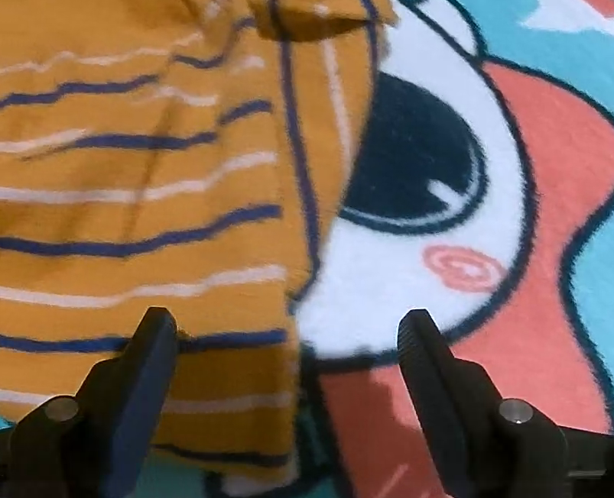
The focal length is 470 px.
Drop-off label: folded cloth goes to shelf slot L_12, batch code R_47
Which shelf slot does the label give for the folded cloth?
The label says the folded cloth goes to shelf slot L_12.
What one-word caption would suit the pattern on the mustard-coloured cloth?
Stripes
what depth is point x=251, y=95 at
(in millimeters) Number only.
175
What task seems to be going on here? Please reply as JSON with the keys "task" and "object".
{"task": "handling or folding cloth", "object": "mustard-yellow striped cloth"}
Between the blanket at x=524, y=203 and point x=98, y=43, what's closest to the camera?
point x=98, y=43
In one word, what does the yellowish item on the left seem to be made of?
Fabric
